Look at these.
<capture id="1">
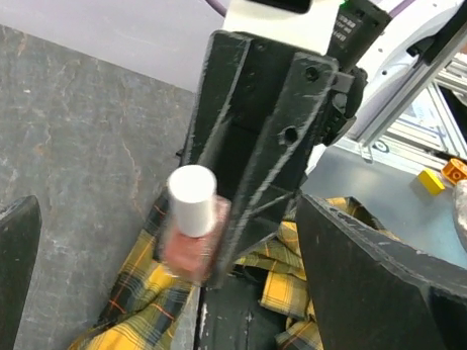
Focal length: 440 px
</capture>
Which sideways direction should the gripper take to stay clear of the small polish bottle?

left

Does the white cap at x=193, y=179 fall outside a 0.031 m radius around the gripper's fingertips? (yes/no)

no

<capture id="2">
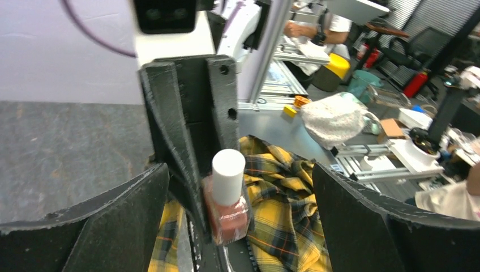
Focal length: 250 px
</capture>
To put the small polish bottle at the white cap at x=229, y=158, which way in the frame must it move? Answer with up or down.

up

